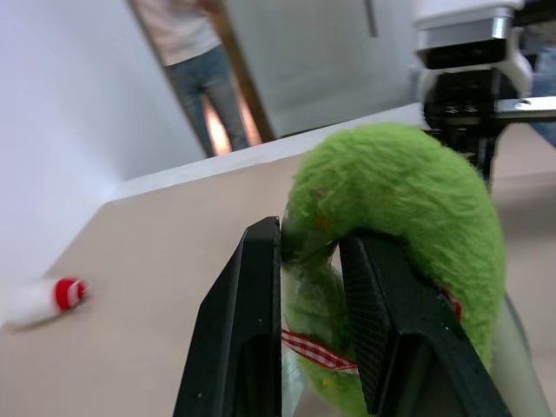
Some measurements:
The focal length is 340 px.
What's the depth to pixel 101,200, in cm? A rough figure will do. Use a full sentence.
Relative to the camera, pixel 101,200 sits at a depth of 74 centimetres.

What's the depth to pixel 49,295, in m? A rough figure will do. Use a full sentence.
The z-distance from the camera to pixel 49,295 is 0.43 metres.

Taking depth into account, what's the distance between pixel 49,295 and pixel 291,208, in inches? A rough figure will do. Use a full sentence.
The distance separating pixel 49,295 and pixel 291,208 is roughly 19 inches.

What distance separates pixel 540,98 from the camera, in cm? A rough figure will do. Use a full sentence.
The distance from the camera to pixel 540,98 is 19 centimetres.

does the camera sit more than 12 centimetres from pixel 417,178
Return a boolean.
False

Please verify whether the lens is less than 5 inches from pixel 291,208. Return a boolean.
True

